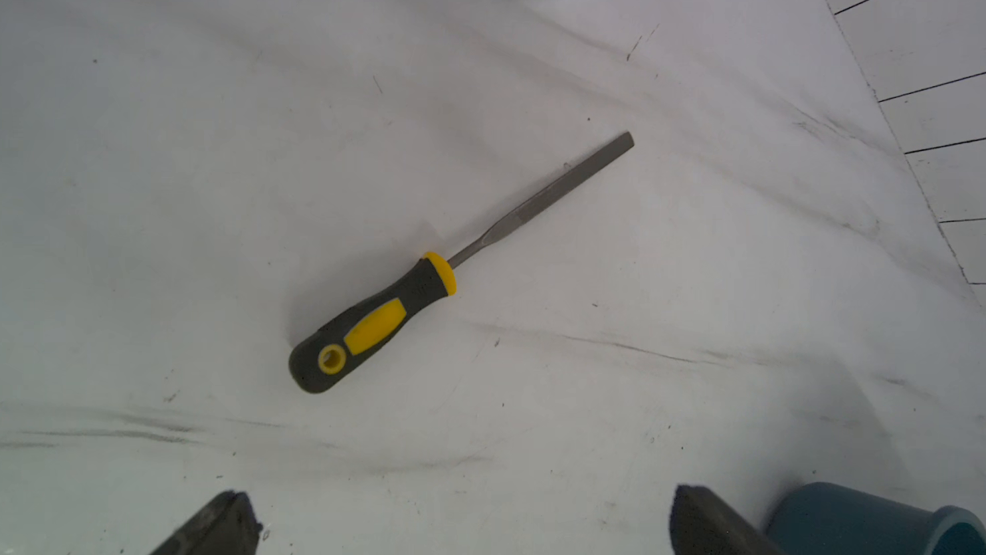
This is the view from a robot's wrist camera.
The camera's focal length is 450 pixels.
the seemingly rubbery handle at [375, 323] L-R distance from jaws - Left 2.2 centimetres
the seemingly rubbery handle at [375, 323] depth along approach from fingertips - 5.8 centimetres
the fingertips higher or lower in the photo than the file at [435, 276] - Lower
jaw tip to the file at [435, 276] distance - 7.6 centimetres
